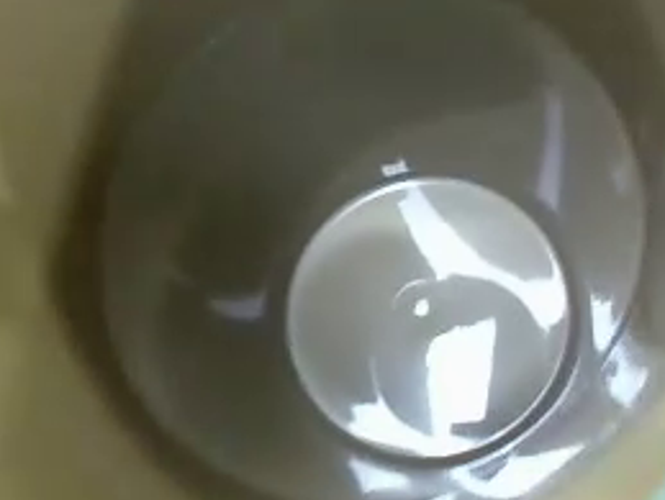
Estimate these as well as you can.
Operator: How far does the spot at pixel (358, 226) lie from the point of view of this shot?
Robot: roughly 7.6 inches
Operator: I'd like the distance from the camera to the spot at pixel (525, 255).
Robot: roughly 7.2 inches
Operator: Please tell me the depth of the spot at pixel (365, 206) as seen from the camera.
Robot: roughly 7.6 inches
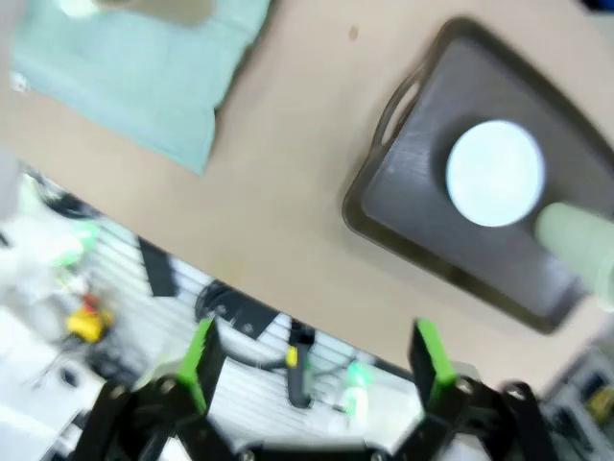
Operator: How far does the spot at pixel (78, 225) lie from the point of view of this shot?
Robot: roughly 23.4 inches
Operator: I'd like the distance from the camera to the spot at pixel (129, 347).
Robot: roughly 28.3 inches
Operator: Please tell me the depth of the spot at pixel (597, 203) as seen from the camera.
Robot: roughly 14.9 inches
